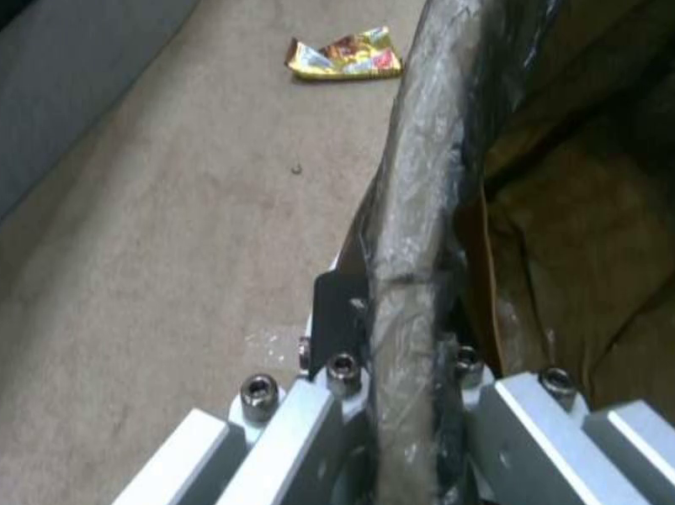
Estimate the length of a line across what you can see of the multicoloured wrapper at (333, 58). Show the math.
Physical span: about 19.0 cm
Endpoints: (286, 65), (395, 50)
Span in pixels = sqrt((395 - 286)^2 + (65 - 50)^2) = 110 px
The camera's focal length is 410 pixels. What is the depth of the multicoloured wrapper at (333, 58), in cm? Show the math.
Depth = focal length * physical span / span in pixels = 410 * 19.0 / 110 = 70.8 cm
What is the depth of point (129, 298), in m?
0.558
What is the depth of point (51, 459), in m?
0.467
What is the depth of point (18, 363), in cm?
53.3
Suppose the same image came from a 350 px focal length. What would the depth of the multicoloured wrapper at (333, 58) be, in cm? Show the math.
Depth = focal length * physical span / span in pixels = 350 * 19.0 / 110 = 60.5 cm
